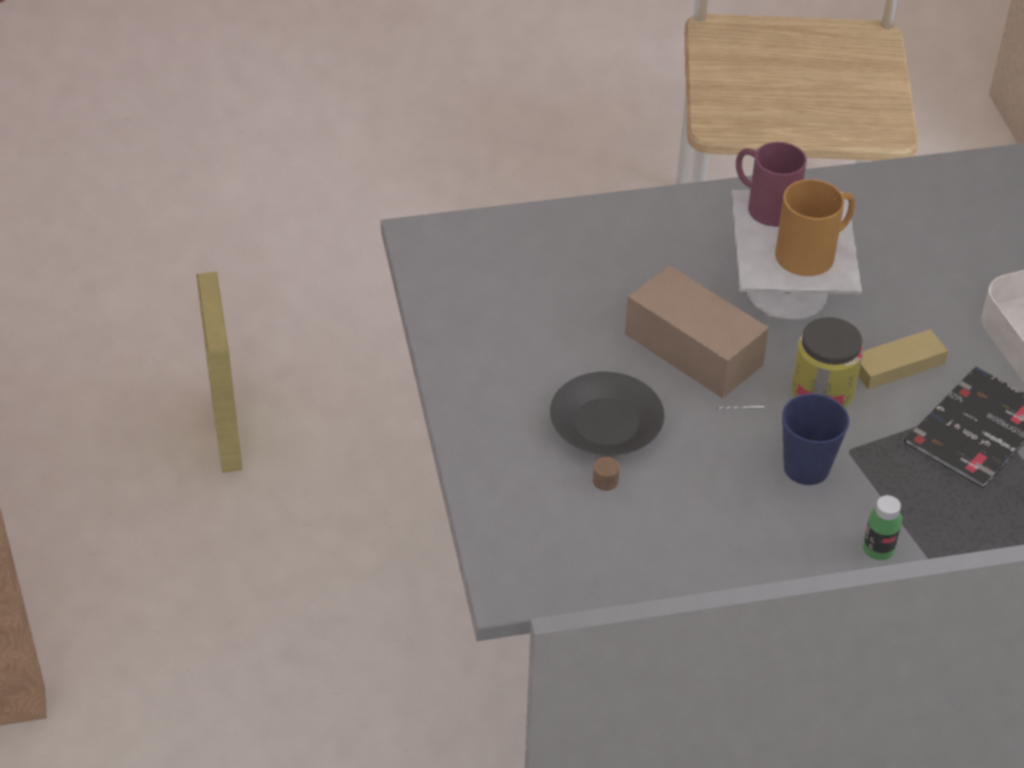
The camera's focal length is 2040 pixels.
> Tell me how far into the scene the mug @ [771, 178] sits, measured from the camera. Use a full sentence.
Relative to the camera, the mug @ [771, 178] sits at a depth of 291 centimetres.
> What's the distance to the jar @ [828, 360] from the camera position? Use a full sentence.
Looking through the camera, the jar @ [828, 360] is about 279 centimetres away.
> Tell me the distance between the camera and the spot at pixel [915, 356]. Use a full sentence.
The range from the camera to the spot at pixel [915, 356] is 291 centimetres.
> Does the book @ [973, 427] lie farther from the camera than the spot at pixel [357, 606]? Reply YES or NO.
NO
